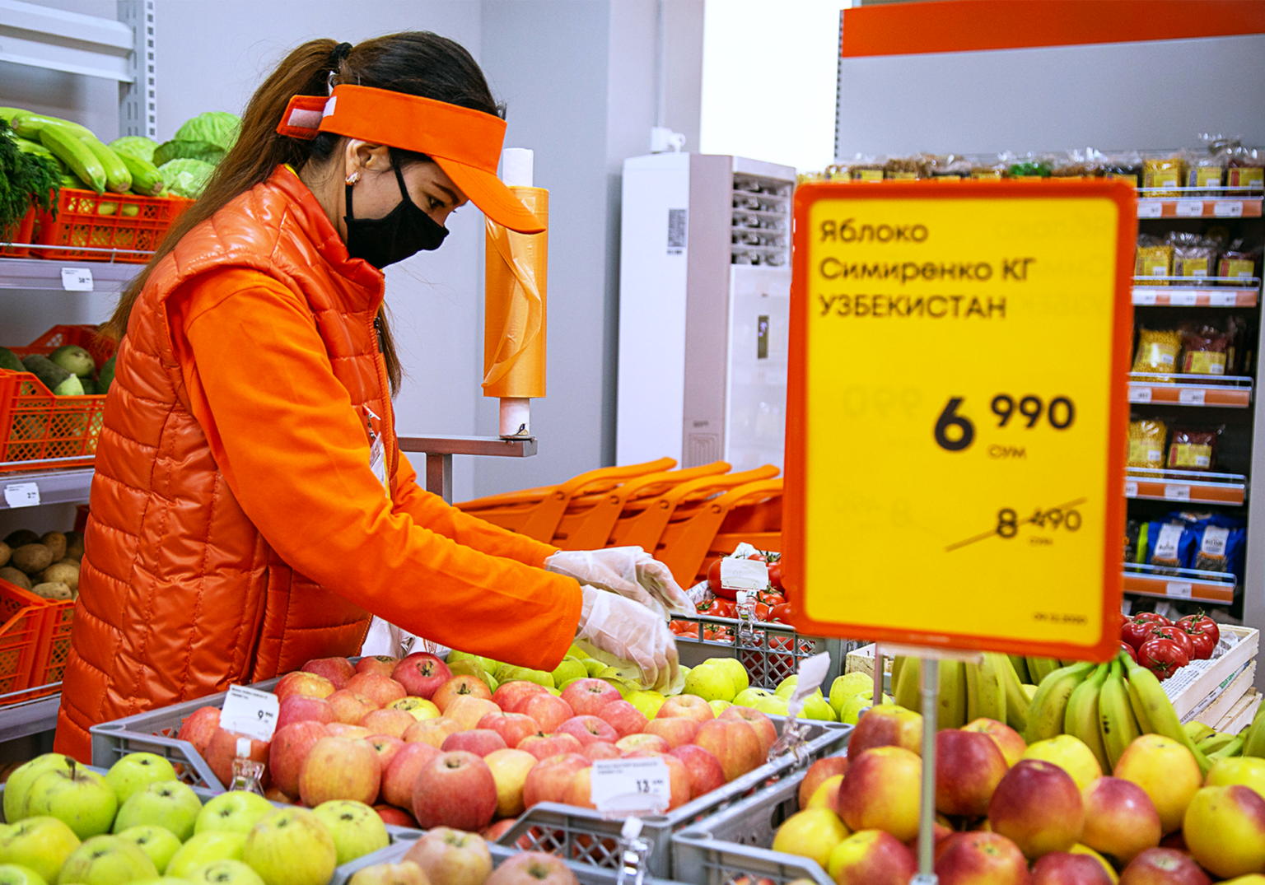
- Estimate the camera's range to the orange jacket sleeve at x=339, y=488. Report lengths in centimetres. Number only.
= 166
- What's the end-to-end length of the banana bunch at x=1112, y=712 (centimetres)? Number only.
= 21
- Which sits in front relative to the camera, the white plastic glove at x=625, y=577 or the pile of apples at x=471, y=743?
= pile of apples
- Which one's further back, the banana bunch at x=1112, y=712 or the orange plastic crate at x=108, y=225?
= orange plastic crate
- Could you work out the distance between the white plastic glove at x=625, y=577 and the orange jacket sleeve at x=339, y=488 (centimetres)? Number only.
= 47
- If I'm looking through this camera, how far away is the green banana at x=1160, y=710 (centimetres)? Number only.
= 149
